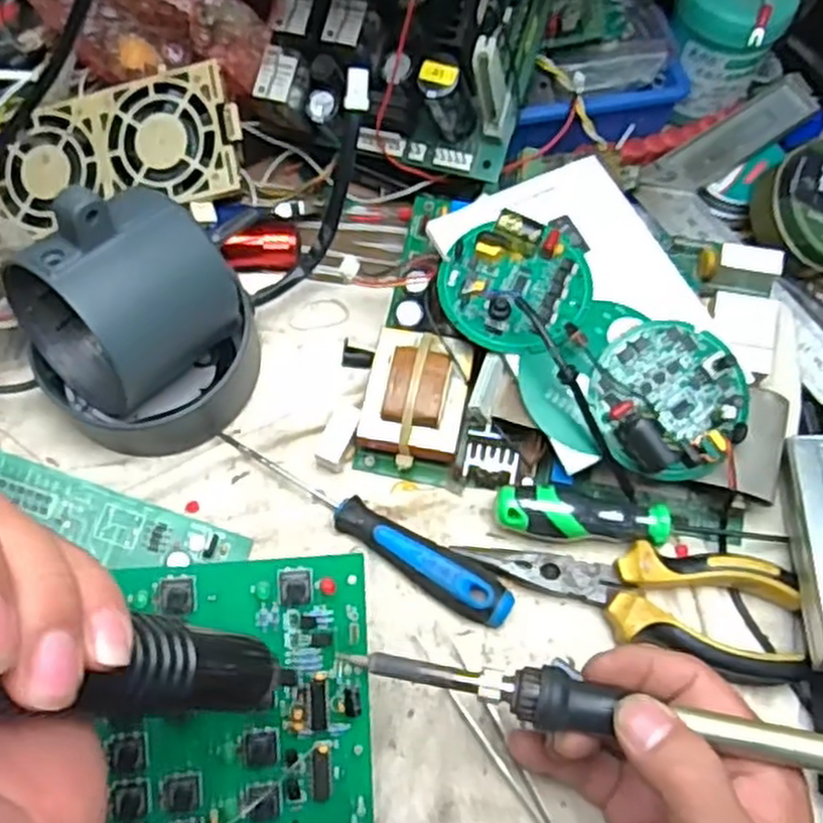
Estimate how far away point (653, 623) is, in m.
0.35
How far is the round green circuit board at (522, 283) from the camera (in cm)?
37.5
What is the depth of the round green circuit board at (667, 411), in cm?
36.5
